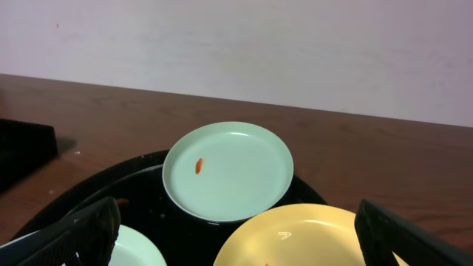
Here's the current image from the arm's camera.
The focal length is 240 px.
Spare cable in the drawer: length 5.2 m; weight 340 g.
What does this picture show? Two pale plates and a yellow one sit on something round and black on a brown surface, with a plain light wall behind and dark gripper fingers at the lower edges.
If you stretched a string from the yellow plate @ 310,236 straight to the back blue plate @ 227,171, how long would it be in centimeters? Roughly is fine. Close to 15 cm.
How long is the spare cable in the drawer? The spare cable is 5.2 m long.
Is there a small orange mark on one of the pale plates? Yes, one of the pale plates has a small orange mark on it.
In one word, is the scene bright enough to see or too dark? Bright
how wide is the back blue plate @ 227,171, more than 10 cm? yes
